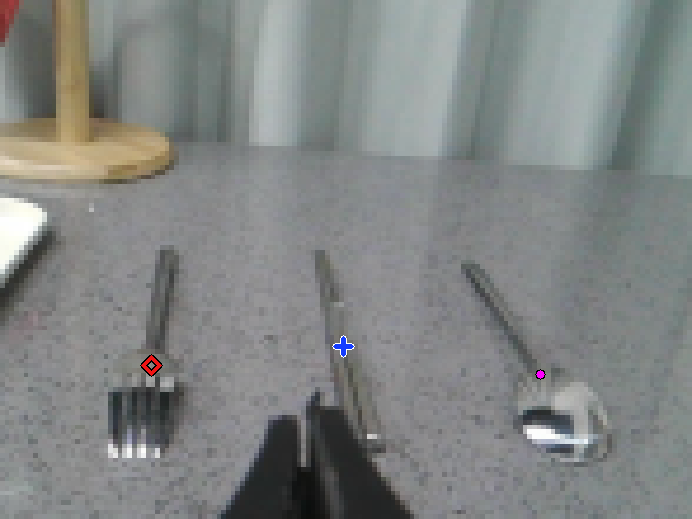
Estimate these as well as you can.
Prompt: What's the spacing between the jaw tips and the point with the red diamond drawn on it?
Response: 7 in.

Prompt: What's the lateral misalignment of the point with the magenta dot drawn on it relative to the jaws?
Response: Right: 4 in.

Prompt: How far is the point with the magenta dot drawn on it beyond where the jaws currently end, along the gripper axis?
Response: 7 in.

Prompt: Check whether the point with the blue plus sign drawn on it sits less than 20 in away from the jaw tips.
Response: Yes.

